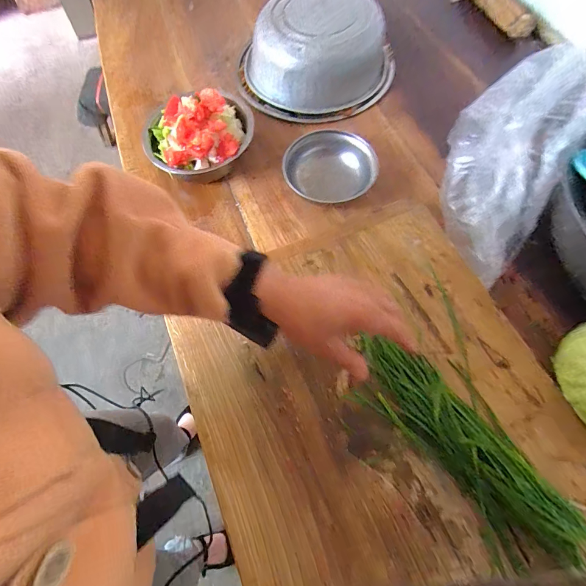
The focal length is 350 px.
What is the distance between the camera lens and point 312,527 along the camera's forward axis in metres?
0.39

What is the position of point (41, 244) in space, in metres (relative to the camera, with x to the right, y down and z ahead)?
(-0.181, -0.034, 0.226)

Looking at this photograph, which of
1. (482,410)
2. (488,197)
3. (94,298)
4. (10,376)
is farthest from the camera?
(488,197)

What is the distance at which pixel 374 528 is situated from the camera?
0.38 meters

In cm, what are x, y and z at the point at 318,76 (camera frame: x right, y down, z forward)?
(3.8, -38.3, 62.3)

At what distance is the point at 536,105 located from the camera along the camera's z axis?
0.46m

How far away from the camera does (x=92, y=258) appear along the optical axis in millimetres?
247

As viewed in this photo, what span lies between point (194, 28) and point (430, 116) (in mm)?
616

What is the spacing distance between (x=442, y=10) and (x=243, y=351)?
925 millimetres

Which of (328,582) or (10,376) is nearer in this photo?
(10,376)

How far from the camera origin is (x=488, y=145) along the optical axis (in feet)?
1.60

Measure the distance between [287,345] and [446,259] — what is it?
0.811 feet

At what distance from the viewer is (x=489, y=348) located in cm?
46.0

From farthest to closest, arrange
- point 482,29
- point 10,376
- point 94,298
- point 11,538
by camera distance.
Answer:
1. point 482,29
2. point 94,298
3. point 10,376
4. point 11,538

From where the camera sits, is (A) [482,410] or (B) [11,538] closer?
(B) [11,538]

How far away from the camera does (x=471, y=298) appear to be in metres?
0.48

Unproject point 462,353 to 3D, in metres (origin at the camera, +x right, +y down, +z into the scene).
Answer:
(0.202, 0.075, 0.459)

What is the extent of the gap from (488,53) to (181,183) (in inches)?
29.29

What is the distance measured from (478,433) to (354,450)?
129 millimetres

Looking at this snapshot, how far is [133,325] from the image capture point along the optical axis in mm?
1253

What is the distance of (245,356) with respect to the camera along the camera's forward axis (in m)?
0.45

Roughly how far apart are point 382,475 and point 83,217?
1.300 ft
